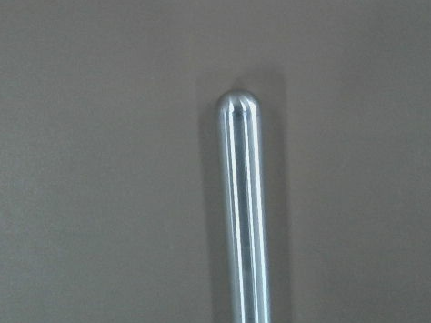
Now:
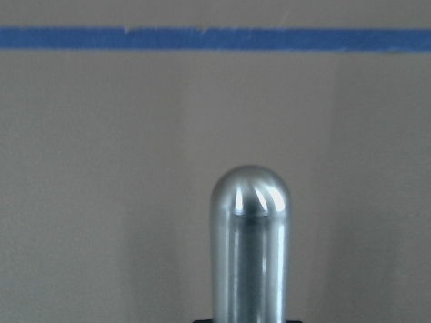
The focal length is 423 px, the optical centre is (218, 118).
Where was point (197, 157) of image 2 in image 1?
[272, 85]
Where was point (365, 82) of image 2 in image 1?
[424, 19]
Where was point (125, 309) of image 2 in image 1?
[202, 216]
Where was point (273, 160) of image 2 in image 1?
[338, 88]
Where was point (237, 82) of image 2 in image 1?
[311, 18]
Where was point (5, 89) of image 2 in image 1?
[108, 23]
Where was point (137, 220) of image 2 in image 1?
[217, 139]
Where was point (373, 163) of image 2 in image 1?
[425, 92]
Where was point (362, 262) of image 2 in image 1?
[409, 179]
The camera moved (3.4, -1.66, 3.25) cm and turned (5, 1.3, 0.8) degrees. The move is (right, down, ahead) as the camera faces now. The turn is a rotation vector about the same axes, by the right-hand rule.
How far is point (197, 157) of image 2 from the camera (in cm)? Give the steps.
Same point in image 1: (272, 85)
Lens distortion: small
With the camera's turn undone = (272, 85) rotated by (-5, -1.3, -0.8) degrees = (262, 121)
Parallax in x = 262 - 197 = 65 px
Pixels from centre = 262 - 218 = 44 px
Depth = (focal length × move right - pixels from centre × move ahead) / parallax = (423 × 3.4 - 44 × 3.25) / 65 = (1438.2 - 143) / 65 = 1295.2 / 65 = 19.9 cm
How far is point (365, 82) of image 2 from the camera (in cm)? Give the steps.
Same point in image 1: (424, 19)
Lens distortion: small
With the camera's turn undone = (424, 19) rotated by (-5, -1.3, -0.8) degrees = (408, 55)
Parallax in x = 408 - 365 = 43 px
Pixels from centre = 408 - 218 = 190 px
Depth = (focal length × move right - pixels from centre × move ahead) / parallax = (423 × 3.4 - 190 × 3.25) / 43 = (1438.2 - 617.5) / 43 = 820.7 / 43 = 19.1 cm
